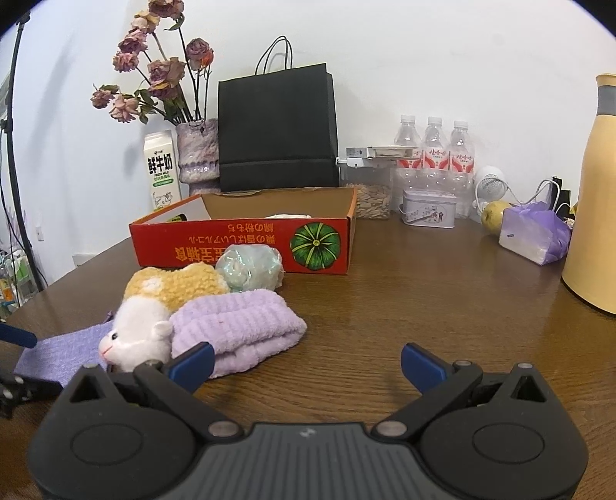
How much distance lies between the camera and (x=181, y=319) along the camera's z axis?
7.52 inches

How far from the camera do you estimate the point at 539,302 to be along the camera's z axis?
255mm

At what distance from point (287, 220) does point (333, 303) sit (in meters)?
0.107

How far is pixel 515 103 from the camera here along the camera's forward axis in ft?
1.469

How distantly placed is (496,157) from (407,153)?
0.273 m

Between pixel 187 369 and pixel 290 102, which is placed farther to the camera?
pixel 290 102

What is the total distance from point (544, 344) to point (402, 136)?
521 mm

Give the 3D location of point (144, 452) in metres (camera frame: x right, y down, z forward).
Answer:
(-0.033, 0.035, 0.042)

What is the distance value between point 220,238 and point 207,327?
0.184m

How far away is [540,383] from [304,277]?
0.290m

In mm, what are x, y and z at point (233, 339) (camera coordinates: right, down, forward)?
(-52, 43, 190)

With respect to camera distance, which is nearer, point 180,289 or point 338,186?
point 180,289

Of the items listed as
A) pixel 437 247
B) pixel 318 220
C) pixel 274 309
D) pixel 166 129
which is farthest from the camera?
pixel 166 129

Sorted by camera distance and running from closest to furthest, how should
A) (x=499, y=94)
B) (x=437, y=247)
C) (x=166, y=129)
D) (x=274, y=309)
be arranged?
1. (x=274, y=309)
2. (x=437, y=247)
3. (x=499, y=94)
4. (x=166, y=129)

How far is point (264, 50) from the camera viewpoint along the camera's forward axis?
0.531 m

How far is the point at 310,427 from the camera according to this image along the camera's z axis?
5.6 cm

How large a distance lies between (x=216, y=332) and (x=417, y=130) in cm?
60.2

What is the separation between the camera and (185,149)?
22.06 inches

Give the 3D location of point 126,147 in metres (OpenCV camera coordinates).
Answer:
(-0.595, -0.423, 0.720)

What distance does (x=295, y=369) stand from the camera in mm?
206

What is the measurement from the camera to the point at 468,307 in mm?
264

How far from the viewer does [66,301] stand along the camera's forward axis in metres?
0.310

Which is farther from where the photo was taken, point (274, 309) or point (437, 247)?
point (437, 247)
